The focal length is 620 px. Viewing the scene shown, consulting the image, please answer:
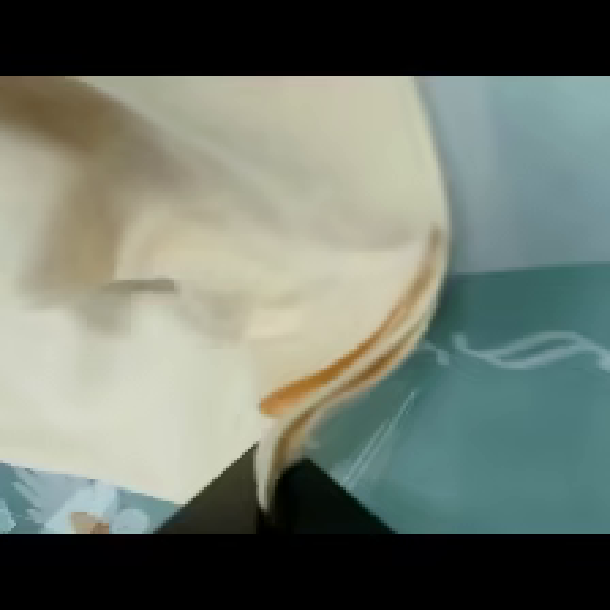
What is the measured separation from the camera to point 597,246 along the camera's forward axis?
0.407 feet

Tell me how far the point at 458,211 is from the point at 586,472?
7.3cm

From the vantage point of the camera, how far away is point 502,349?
0.147m

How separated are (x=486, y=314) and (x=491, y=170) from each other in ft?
0.112

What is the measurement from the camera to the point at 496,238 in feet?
0.440

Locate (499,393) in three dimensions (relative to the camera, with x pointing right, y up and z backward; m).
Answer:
(0.058, -0.013, -0.154)

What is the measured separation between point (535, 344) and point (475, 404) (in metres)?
0.025

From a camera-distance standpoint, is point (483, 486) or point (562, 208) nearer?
point (562, 208)

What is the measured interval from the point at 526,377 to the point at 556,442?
0.020 m

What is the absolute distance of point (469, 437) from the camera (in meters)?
0.167

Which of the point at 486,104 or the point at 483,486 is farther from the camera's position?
the point at 483,486

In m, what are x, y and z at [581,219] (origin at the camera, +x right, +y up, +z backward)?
(0.062, 0.024, -0.123)

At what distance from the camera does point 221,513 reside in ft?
0.462

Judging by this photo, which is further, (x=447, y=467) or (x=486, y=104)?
(x=447, y=467)

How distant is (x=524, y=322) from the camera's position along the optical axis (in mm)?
140

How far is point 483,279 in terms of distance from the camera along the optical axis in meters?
0.141

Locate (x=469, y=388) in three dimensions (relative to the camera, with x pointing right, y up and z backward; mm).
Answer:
(52, -12, -158)

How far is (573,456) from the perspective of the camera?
0.503ft

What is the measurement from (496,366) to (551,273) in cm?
2.8

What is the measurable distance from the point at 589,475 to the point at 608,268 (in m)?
0.057

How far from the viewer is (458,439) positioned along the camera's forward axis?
0.169m
